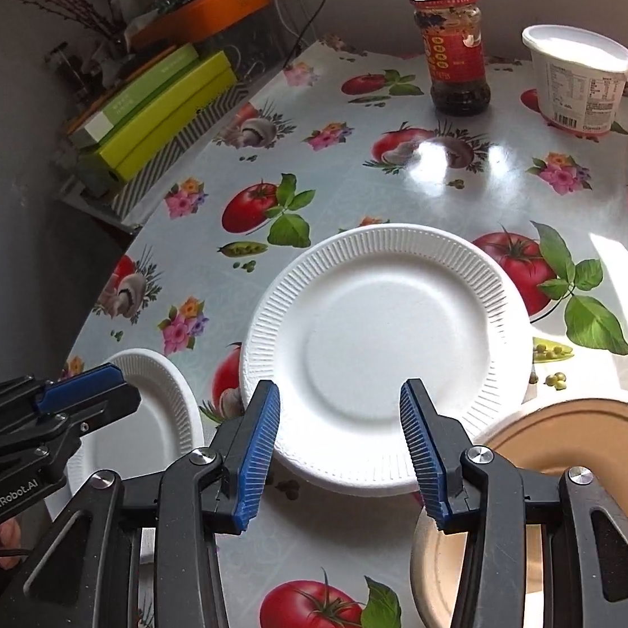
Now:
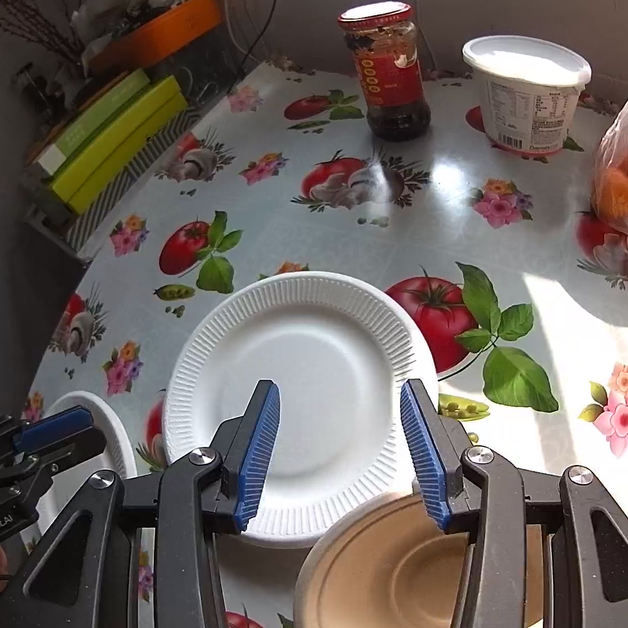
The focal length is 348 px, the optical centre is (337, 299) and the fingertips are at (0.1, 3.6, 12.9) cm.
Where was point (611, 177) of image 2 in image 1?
out of view
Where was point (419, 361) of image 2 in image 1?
[510, 304]
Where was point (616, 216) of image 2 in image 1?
out of view
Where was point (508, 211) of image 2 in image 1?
[570, 180]
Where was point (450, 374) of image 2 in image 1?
[537, 318]
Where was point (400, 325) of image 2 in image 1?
[490, 271]
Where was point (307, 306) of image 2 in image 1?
[395, 256]
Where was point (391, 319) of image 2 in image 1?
[481, 266]
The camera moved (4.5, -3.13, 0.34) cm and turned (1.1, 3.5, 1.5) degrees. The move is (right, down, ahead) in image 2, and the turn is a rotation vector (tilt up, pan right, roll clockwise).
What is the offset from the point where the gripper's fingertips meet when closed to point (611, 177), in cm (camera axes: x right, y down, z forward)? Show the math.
Same point in image 1: out of view, so can't triangulate
Depth ≈ 17.5 cm
Right of the camera ≈ 19.2 cm
Down from the camera ≈ -8.5 cm
From the fingertips = (right, down, depth) - fingertips = (19.2, -8.5, 17.5) - (0.1, 3.6, 12.9) = (19.1, -12.1, 4.6) cm
Would the fingertips close on that exact spot? no
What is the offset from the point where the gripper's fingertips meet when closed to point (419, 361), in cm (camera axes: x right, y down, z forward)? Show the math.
Same point in image 1: (510, 304)
Lens distortion: too large to triangulate
Depth ≈ 18.7 cm
Right of the camera ≈ 4.6 cm
Down from the camera ≈ 3.4 cm
From the fingertips = (right, down, depth) - fingertips = (4.6, 3.4, 18.7) - (0.1, 3.6, 12.9) = (4.5, -0.2, 5.8) cm
Would the fingertips close on that exact spot? no
